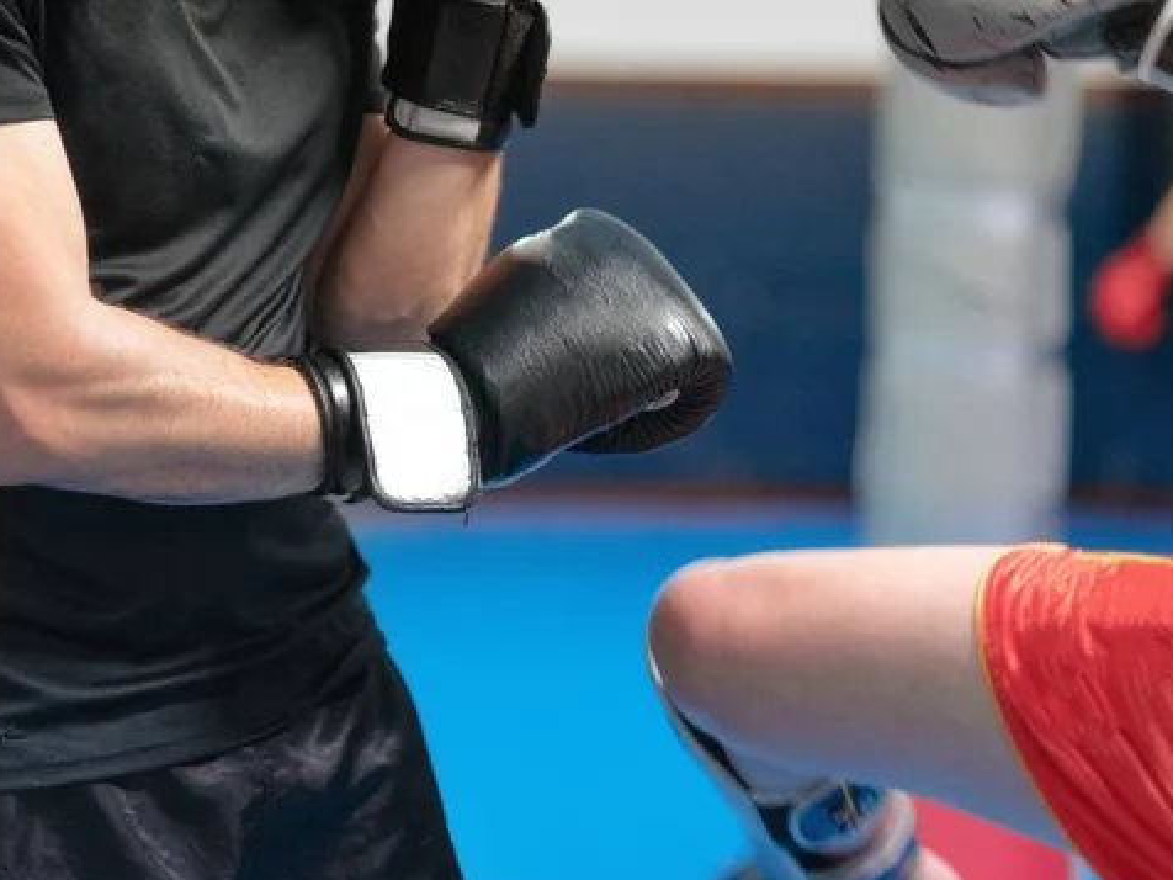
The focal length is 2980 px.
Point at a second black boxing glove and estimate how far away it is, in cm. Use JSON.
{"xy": [523, 373], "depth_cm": 204.7}
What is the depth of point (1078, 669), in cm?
199.1
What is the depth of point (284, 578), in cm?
216.0
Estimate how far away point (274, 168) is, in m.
2.073
